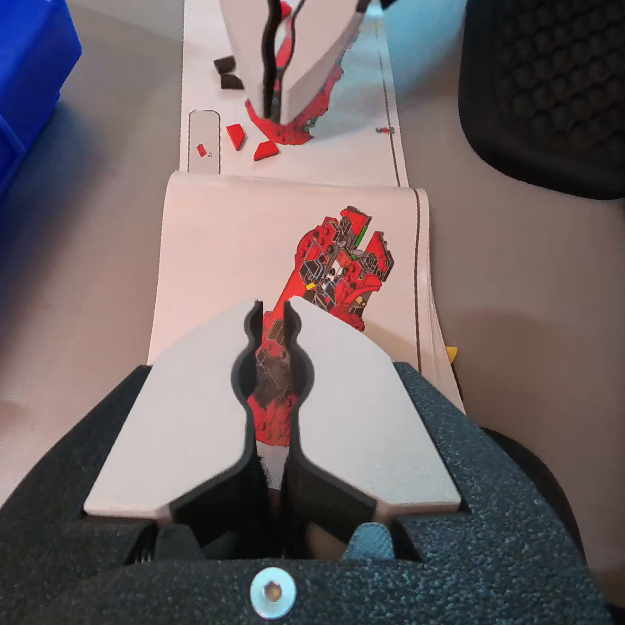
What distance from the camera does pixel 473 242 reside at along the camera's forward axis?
22.3 cm

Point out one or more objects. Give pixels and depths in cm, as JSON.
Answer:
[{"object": "open instruction booklet", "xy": [237, 247], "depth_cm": 17.7}]

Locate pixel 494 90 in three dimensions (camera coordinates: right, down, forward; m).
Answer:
(0.102, -0.127, 0.238)

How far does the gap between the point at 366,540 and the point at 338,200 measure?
16.0cm

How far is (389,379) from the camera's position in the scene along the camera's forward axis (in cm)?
9.2

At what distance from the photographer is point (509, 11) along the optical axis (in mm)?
258

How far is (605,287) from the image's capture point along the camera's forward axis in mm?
231

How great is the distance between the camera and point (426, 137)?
24.0cm

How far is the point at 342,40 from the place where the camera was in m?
0.169

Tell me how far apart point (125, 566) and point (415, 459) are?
5.1 cm

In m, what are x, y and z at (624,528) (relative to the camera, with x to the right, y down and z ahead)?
(0.142, 0.101, 0.190)

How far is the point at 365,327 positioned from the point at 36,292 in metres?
0.154

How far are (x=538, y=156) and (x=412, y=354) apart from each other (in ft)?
0.472

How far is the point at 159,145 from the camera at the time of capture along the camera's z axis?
0.665 ft

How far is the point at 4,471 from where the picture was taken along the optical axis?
14.2 centimetres
